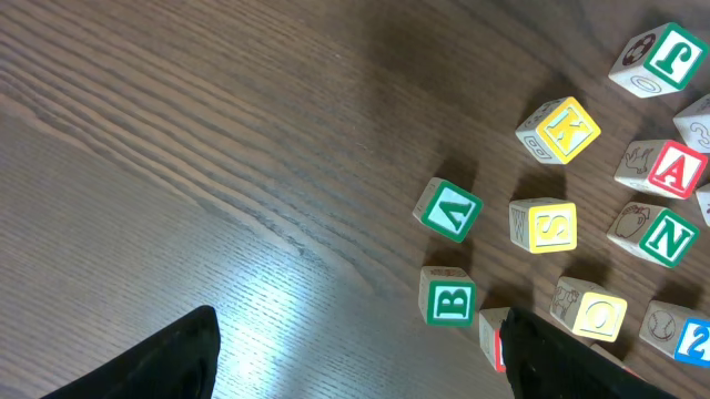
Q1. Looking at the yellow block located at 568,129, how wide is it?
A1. 30 millimetres.

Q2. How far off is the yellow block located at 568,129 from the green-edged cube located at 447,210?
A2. 88 millimetres.

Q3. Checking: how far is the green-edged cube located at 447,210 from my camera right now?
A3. 223 millimetres.

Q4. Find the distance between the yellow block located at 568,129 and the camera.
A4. 217 millimetres.

